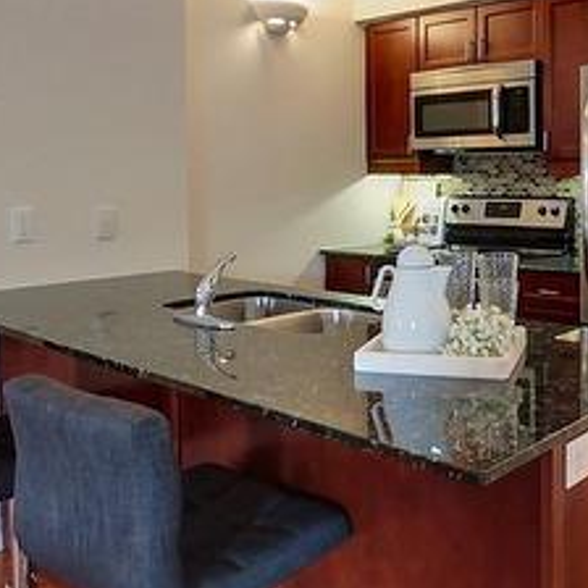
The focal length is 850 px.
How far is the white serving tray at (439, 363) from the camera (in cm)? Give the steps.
Edges: (353, 363), (525, 352)
Real span ≈ 31.8 cm
Apparent span = √((525 - 353)² + (363 - 352)²) = 172 px
Depth = focal length × real span / apparent span = 850 × 31.8 / 172 = 157.2 cm
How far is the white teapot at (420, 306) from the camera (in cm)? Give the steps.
Edges: (421, 245), (411, 353)
Real span ≈ 20.5 cm
Apparent span = √((421 - 411)² + (353 - 245)²) = 108 px
Depth = focal length × real span / apparent span = 850 × 20.5 / 108 = 161.3 cm
